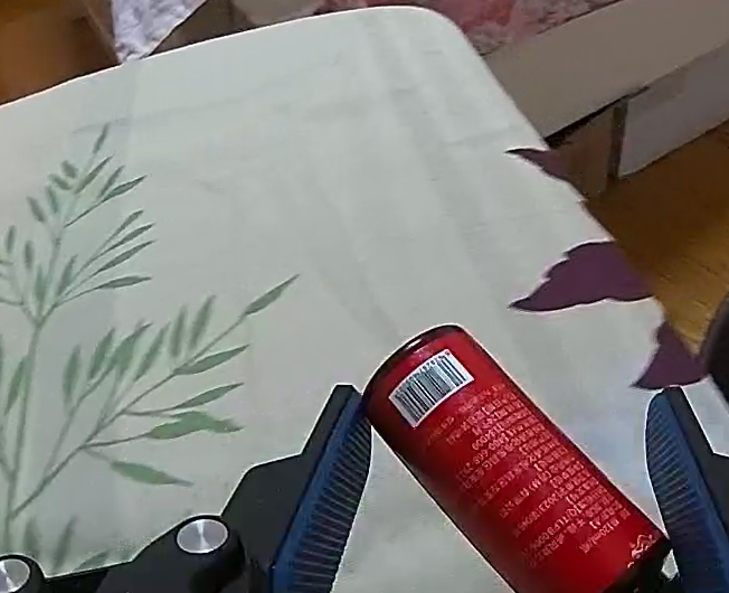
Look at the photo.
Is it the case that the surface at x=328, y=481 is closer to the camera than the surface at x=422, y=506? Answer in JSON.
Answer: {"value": true}
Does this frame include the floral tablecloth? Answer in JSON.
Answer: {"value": true}
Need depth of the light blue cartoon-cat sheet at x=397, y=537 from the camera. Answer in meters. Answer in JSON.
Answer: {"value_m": null}
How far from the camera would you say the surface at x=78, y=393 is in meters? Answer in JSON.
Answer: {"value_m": 0.202}
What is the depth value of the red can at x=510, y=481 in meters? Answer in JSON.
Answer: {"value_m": 0.099}
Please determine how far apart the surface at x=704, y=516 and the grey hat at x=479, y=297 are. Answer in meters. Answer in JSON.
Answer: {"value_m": null}
